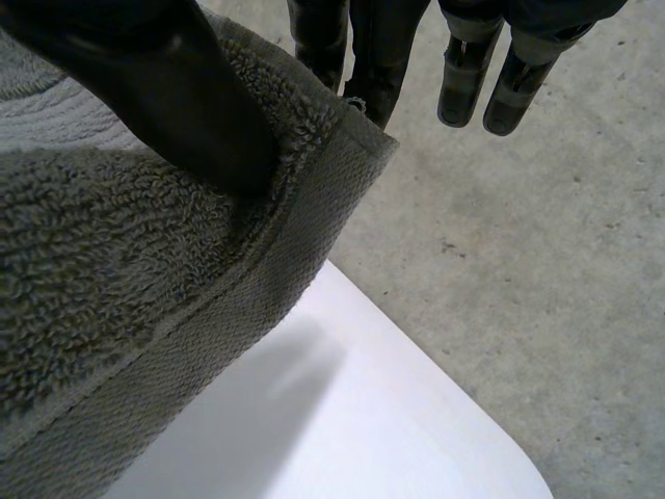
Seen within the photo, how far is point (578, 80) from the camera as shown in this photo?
41.3cm

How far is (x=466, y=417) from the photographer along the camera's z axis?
0.403m

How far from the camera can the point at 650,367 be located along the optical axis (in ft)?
1.368

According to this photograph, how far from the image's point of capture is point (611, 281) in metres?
0.420

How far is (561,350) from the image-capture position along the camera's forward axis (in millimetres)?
438

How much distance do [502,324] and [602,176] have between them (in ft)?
0.606

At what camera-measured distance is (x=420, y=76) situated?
452 mm

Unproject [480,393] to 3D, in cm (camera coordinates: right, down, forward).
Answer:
(17.2, 16.7, 46.3)

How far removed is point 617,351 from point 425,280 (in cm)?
20.9

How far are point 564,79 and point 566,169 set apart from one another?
0.302 ft

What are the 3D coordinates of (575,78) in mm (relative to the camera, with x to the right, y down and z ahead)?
(251, -171, 414)

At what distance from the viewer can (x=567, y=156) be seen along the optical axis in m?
0.421

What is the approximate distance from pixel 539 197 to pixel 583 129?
7.9 cm

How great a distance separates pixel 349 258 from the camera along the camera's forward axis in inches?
19.26

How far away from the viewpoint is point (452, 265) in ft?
1.509

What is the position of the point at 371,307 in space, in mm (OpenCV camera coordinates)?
(48, 69, 467)

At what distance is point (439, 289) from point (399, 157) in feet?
0.514

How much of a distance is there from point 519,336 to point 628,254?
137 millimetres
